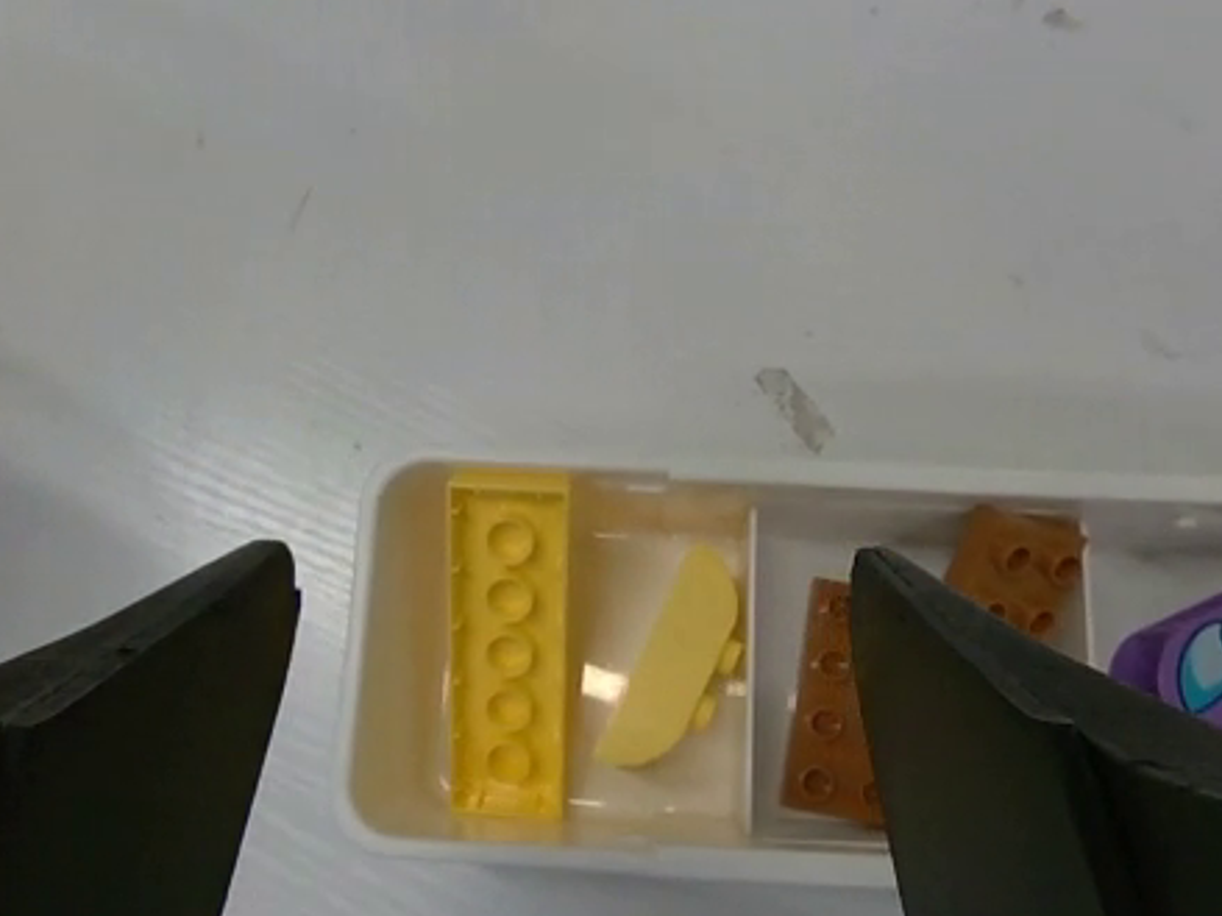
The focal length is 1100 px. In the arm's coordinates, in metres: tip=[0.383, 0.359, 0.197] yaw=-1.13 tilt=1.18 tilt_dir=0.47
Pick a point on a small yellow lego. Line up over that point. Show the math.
Small yellow lego: pixel (691, 647)
Going straight down, the gripper lands at: (623, 670)
Error right in the picture ≈ 0.017 m
Error up in the picture ≈ 0.006 m
Picture right, in the arm's axes = (cos(yaw), sin(yaw)) = (cos(-1.13), sin(-1.13)) = (0.427, -0.904)
Picture up, in the arm's axes = (-sin(yaw), cos(yaw)) = (0.904, 0.427)
Move = error right × picture right + error up × picture up = 0.017 × (0.427, -0.904) + 0.006 × (0.904, 0.427) = (0.013, -0.013) m
New position = tip + move = (0.383, 0.359) + (0.013, -0.013) = (0.396, 0.346) m
Length of the move = √(0.013² + (-0.013)²) = 0.018 m
Already lined up (within 0.02 m)? 0.018 < 0.02, so yes
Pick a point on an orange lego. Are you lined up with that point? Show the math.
Orange lego: pixel (1014, 563)
Going straight down, the gripper lands at: (623, 670)
Error right in the picture ≈ 0.099 m
Error up in the picture ≈ 0.025 m
Picture right, in the arm's axes = (cos(yaw), sin(yaw)) = (cos(-1.13), sin(-1.13)) = (0.427, -0.904)
Picture up, in the arm's axes = (-sin(yaw), cos(yaw)) = (0.904, 0.427)
Move = error right × picture right + error up × picture up = 0.099 × (0.427, -0.904) + 0.025 × (0.904, 0.427) = (0.065, -0.079) m
New position = tip + move = (0.383, 0.359) + (0.065, -0.079) = (0.448, 0.280) m
Length of the move = √(0.065² + (-0.079)²) = 0.102 m
Lined up (within 0.02 m)? 0.102 ≥ 0.02, so no
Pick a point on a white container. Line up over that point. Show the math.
White container: pixel (1170, 538)
Going straight down, the gripper lands at: (623, 670)
Error right in the picture ≈ 0.147 m
Error up in the picture ≈ 0.036 m
Picture right, in the arm's axes = (cos(yaw), sin(yaw)) = (cos(-1.13), sin(-1.13)) = (0.427, -0.904)
Picture up, in the arm's axes = (-sin(yaw), cos(yaw)) = (0.904, 0.427)
Move = error right × picture right + error up × picture up = 0.147 × (0.427, -0.904) + 0.036 × (0.904, 0.427) = (0.095, -0.118) m
New position = tip + move = (0.383, 0.359) + (0.095, -0.118) = (0.478, 0.241) m
Length of the move = √(0.095² + (-0.118)²) = 0.151 m
Already lined up (within 0.02 m)? 0.151 ≥ 0.02, so no
